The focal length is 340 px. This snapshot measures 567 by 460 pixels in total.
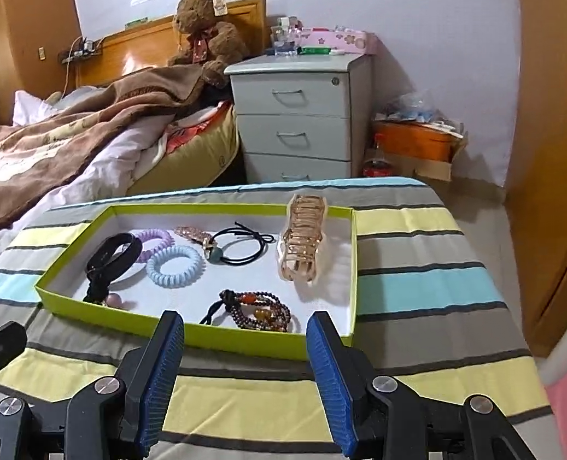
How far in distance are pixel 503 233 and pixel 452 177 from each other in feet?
1.14

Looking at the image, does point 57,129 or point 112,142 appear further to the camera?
point 57,129

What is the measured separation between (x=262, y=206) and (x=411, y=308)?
0.17 meters

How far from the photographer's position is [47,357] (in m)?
0.22

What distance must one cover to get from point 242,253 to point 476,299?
0.22 meters

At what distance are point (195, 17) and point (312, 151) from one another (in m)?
0.68

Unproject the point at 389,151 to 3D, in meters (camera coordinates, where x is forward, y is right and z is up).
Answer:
(1.143, 0.384, 0.280)

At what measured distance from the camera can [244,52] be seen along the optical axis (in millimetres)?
1169

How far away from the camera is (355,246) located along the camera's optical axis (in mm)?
267

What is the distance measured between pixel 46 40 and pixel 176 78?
1368 millimetres

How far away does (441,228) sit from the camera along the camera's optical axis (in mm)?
330

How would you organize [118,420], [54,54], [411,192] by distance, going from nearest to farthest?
[118,420]
[411,192]
[54,54]

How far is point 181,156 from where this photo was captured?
0.94 m

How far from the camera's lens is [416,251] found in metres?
0.30

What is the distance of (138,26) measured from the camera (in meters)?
1.46

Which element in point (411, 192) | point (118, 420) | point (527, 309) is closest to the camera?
point (118, 420)

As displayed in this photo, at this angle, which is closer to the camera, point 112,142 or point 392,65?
point 112,142

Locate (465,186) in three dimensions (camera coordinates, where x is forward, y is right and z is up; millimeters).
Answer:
(1305, 797, 188)

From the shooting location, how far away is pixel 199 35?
111.0cm

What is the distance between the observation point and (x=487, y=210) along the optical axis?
1.22 m

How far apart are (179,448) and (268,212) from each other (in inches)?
8.99

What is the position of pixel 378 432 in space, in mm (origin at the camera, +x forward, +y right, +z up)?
(67, 24, -47)
